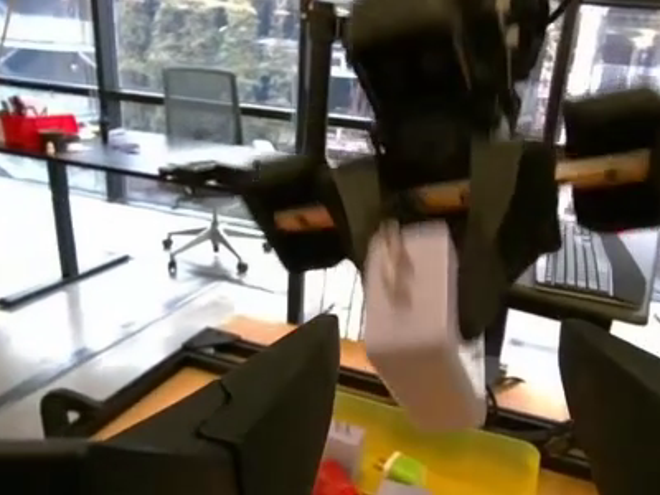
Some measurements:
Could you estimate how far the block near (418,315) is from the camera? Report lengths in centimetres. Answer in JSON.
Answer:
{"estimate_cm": 17}
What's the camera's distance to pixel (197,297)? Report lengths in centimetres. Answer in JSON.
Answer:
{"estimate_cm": 295}
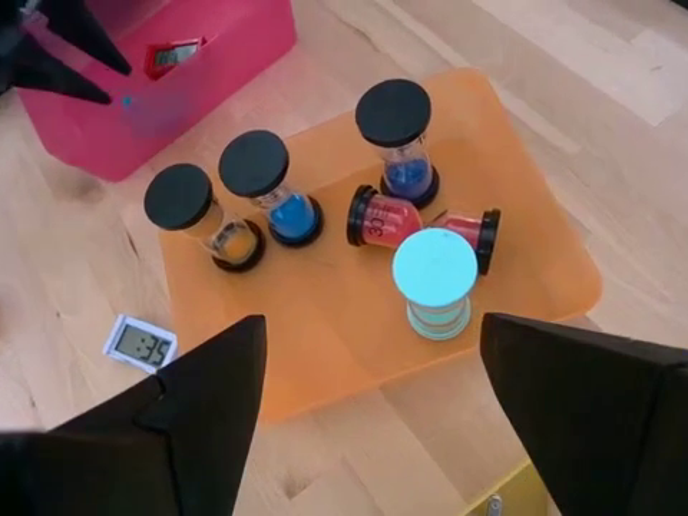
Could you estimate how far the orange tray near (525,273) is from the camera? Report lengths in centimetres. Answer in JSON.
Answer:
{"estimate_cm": 33}
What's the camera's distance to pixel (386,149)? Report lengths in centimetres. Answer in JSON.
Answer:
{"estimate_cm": 29}
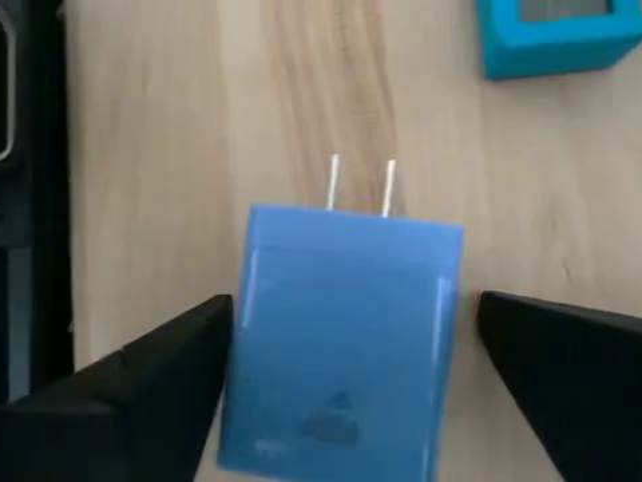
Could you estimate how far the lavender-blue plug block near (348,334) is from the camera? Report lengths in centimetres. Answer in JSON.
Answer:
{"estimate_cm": 8}
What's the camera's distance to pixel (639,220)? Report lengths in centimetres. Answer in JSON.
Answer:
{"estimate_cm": 11}
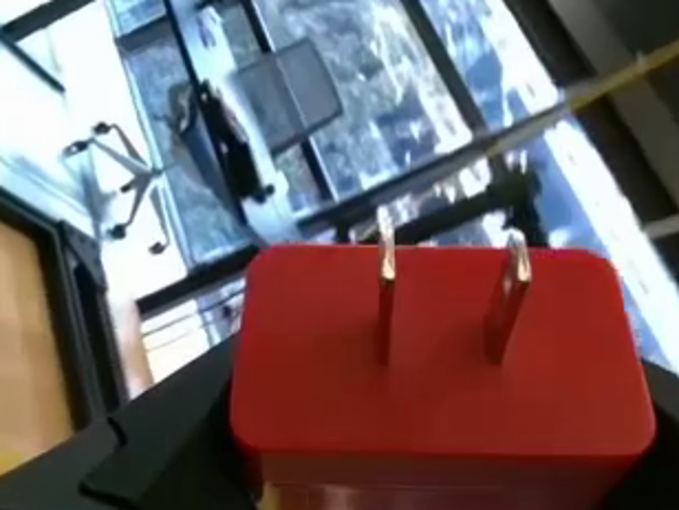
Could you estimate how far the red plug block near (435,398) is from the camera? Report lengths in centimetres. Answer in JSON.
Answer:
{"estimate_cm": 8}
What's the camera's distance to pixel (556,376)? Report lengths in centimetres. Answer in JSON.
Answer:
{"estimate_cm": 8}
